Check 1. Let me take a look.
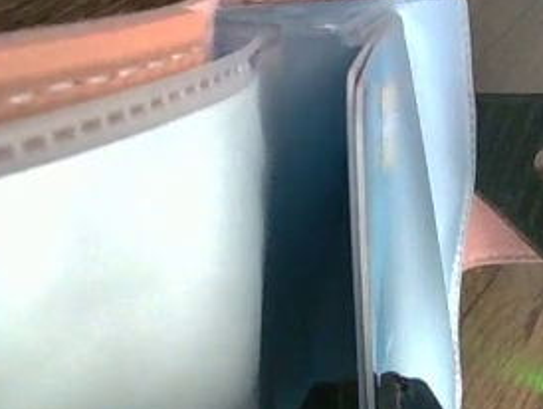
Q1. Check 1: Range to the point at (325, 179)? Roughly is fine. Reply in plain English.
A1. That's 96 mm.

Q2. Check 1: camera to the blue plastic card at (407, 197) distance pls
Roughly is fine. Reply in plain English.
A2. About 112 mm from the camera.

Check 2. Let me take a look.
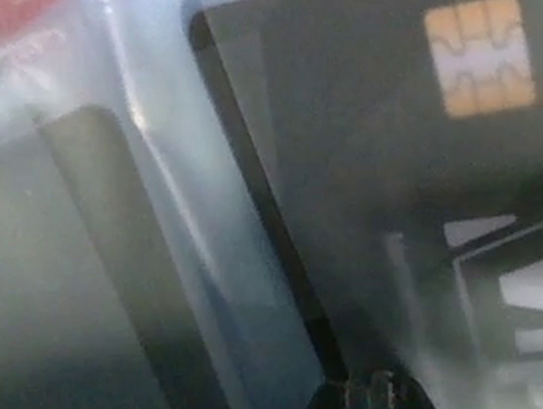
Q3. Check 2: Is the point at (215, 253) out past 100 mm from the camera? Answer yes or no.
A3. no

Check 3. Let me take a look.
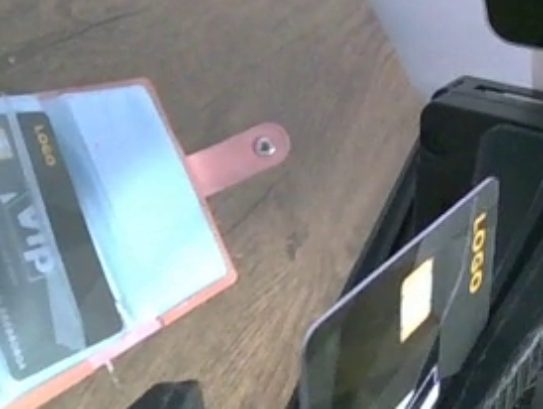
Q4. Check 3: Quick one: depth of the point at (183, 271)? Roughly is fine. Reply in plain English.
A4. Maybe 339 mm.

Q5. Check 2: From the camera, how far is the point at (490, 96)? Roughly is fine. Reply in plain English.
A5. Roughly 75 mm.

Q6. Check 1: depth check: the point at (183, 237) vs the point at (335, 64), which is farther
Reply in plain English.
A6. The point at (335, 64) sits farther back.

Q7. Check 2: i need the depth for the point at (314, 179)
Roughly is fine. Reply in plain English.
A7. 84 mm, roughly.

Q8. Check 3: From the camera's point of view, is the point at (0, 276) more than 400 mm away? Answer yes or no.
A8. no

